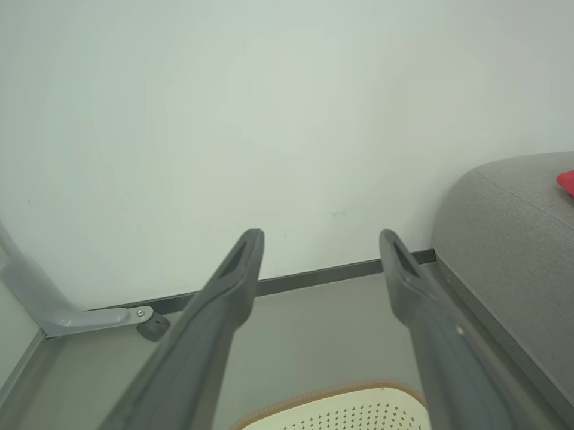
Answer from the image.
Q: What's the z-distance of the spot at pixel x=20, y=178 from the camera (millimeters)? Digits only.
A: 526
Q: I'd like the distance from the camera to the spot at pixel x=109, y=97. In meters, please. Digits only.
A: 0.491
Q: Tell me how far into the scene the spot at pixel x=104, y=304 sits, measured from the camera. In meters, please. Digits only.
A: 0.685
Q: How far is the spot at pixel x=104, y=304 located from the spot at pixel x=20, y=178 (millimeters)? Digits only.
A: 311
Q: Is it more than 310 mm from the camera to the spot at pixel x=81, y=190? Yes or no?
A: yes
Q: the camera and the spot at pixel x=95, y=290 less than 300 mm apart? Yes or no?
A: no
